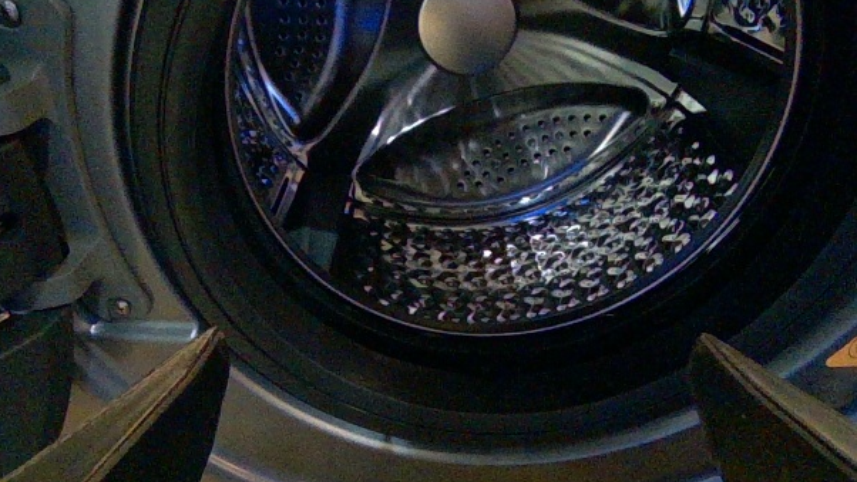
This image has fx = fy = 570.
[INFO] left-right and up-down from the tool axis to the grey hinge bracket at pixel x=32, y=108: 156 mm to the left, then 2 mm up
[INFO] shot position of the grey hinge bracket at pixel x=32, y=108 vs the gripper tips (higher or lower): higher
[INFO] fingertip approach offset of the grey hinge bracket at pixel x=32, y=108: 140 mm
